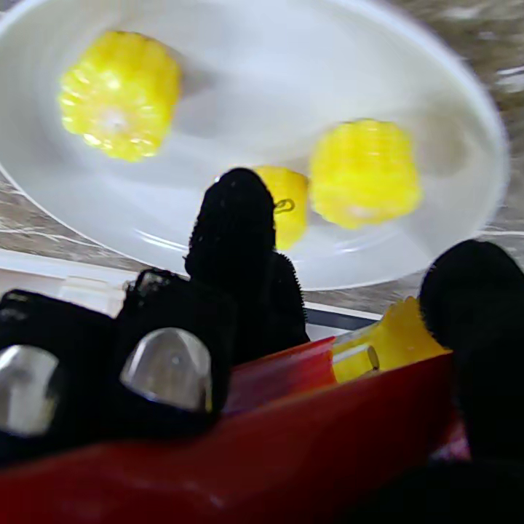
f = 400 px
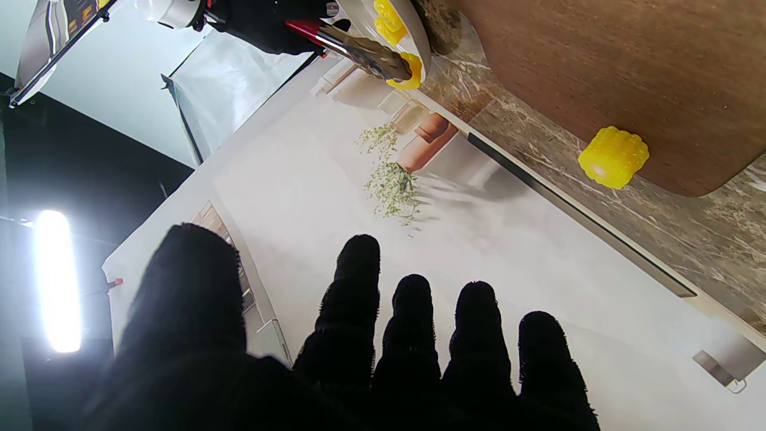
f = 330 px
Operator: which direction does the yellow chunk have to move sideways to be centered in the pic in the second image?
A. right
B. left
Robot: B. left
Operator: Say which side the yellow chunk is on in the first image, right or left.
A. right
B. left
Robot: B. left
